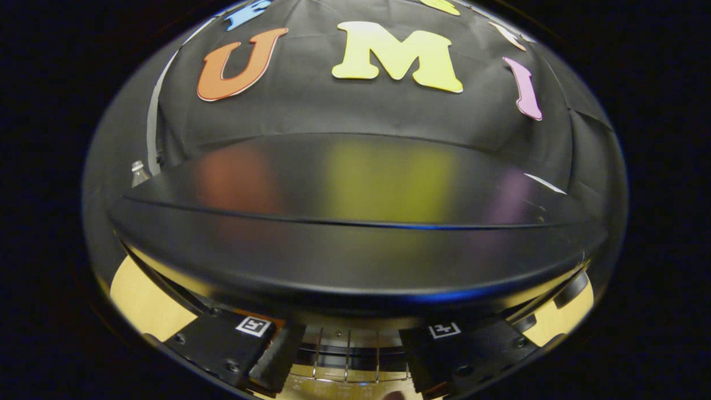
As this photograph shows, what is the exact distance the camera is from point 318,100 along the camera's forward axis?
0.368 metres

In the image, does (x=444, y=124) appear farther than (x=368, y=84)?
Yes

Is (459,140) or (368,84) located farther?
(459,140)

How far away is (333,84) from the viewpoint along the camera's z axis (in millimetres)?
355

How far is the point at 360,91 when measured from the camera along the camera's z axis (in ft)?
1.200

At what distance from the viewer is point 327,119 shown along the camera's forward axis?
1.271 feet

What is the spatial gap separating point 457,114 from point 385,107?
0.196m

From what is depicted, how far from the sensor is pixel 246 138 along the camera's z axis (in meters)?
0.380

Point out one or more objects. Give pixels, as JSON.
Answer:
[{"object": "pale wooden counter", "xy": [142, 300]}, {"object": "wire rack", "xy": [348, 351]}, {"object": "clear bottle", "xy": [138, 173]}, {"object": "toaster oven", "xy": [352, 225]}]

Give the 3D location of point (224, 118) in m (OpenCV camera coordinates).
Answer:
(-0.353, -0.255, 0.349)

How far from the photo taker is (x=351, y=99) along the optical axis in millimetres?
373

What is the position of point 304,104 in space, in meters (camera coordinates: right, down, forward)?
(-0.121, -0.261, 0.369)

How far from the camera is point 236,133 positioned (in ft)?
1.220

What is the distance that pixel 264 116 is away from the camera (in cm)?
36.8

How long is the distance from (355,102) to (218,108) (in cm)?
38.2

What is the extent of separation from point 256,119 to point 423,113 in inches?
16.29

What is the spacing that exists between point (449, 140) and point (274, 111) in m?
0.443
